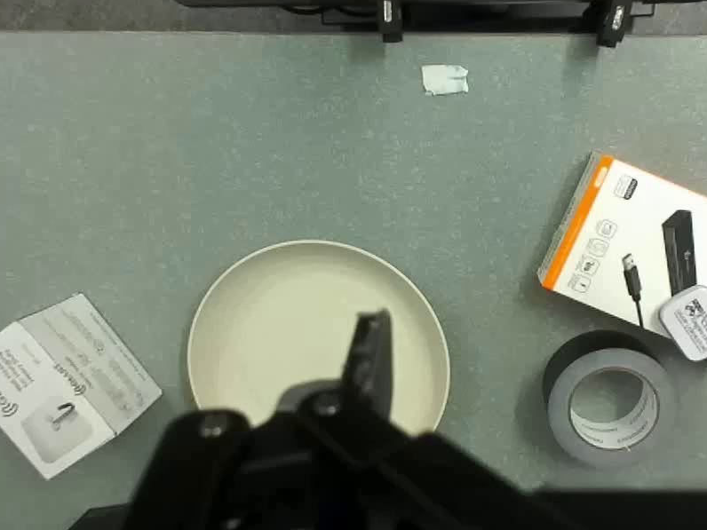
Please compute the straight-line distance between pixel <461, 526> and the plate at <281, 316>. I need it in inches. No need to be exact.
23in
Say the depth of the plate at <281, 316>. I need it in inches. No need to be exact.
26in
Given pixel <566, 522> and pixel <518, 367>, return the one closer to the camera.
pixel <566, 522>
Distance from camera: which is greater, pixel <674, 53> or pixel <548, 434>?
pixel <548, 434>
For this image, determine the depth of pixel <461, 526>. I need it in inches. No need to be exact.
3in
Tell me if pixel <573, 66> is nearer to the camera than 40in. Reply YES or NO.
YES
